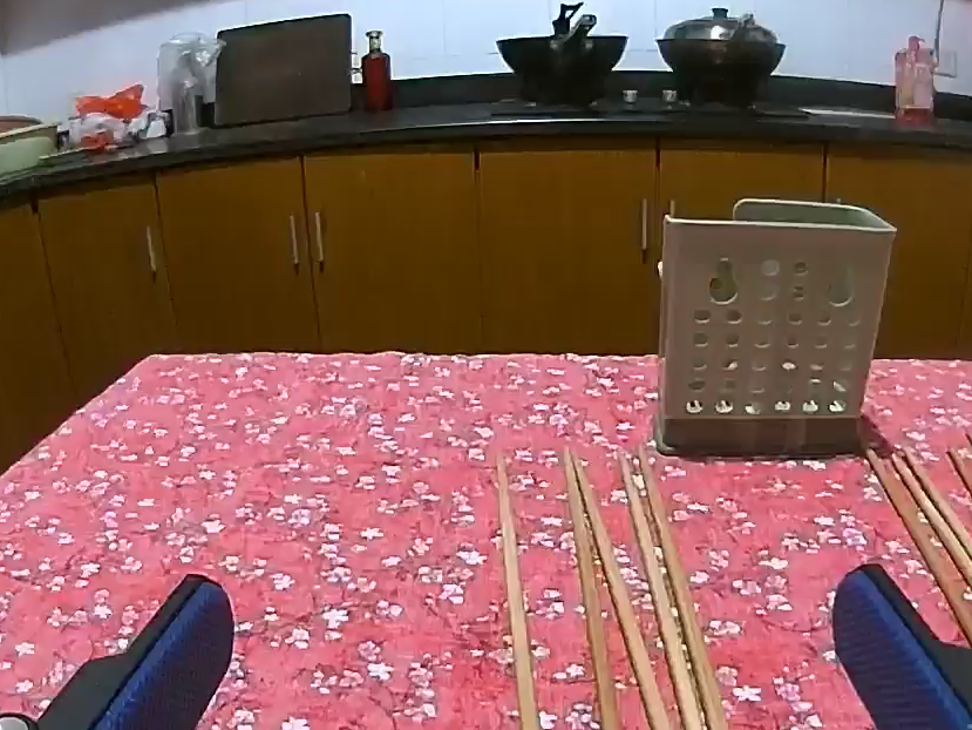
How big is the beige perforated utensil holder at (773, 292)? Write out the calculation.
True size ≈ 15.9 cm
Opposite edges: (770, 454), (780, 201)
Apparent size = √((780 − 770)² + (454 − 201)²) = 253 px
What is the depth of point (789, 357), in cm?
40.7
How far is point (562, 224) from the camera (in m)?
1.530
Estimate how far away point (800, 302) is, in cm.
39.2
